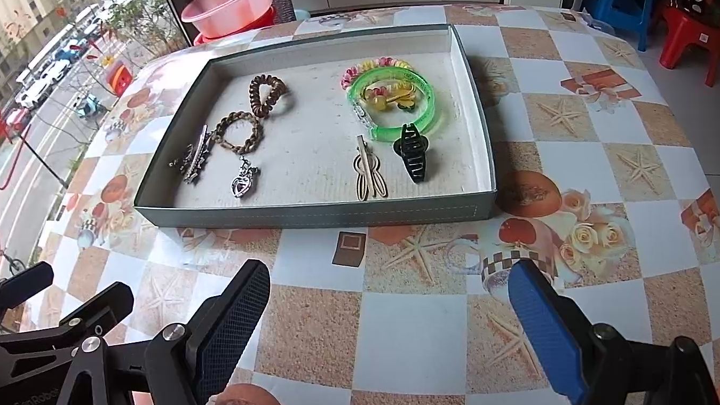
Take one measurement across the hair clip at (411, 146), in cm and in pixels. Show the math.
True size ≈ 3.5 cm
Edge pixels: (401, 129), (425, 169)
Size in the image = √((425 − 401)² + (169 − 129)²) = 47 px
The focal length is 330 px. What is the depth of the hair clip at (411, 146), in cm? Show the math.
Depth = focal length × true size ÷ size in the image = 330 × 3.5 ÷ 47 = 24.6 cm
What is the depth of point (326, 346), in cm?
18.2
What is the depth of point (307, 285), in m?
0.21
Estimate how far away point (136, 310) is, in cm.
20.0
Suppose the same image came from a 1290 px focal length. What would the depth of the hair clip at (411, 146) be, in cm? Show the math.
Depth = focal length × true size ÷ size in the image = 1290 × 3.5 ÷ 47 = 96.1 cm
